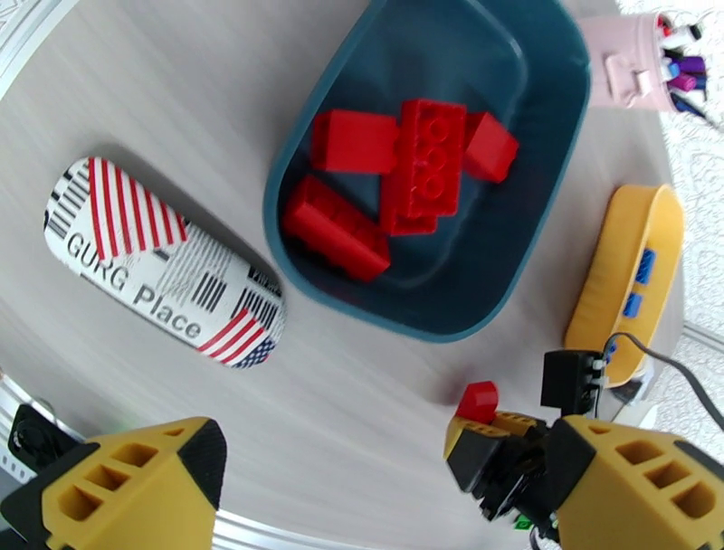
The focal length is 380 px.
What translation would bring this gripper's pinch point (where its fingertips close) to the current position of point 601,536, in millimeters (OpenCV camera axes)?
(49, 13, -35)

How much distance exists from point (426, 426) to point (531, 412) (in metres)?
0.167

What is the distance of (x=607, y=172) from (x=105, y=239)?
0.457 metres

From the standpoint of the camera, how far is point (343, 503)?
314mm

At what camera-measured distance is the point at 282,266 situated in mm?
163

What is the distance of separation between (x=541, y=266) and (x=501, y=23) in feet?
0.732

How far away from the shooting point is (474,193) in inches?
10.83

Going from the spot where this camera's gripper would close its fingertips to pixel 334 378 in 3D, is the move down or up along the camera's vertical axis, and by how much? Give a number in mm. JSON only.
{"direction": "down", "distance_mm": 33}

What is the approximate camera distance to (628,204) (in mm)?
344

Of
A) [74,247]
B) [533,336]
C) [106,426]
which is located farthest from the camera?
[533,336]

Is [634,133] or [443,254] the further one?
[634,133]

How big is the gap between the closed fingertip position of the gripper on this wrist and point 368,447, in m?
0.241

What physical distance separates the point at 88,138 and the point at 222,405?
19.3 cm

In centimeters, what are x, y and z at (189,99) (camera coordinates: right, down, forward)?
(-10.3, -9.3, 17.8)

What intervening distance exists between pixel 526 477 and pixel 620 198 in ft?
1.035

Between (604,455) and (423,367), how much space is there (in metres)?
0.245

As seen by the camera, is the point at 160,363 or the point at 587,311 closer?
the point at 160,363

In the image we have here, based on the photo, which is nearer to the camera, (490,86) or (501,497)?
(501,497)

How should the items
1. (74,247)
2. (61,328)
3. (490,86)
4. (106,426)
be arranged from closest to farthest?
(74,247), (61,328), (106,426), (490,86)

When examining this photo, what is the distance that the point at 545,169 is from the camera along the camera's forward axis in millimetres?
237

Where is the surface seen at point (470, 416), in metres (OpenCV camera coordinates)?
(0.083, 0.131, 0.306)

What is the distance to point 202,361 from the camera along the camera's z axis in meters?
0.220

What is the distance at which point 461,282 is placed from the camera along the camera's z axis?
10.29 inches

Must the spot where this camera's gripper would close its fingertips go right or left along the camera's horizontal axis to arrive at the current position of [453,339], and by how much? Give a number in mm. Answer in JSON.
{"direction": "right", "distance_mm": 45}

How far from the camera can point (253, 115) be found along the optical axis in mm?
198

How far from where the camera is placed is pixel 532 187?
0.242m

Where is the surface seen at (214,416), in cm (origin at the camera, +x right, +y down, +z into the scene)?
(-11.2, 10.5, 23.4)
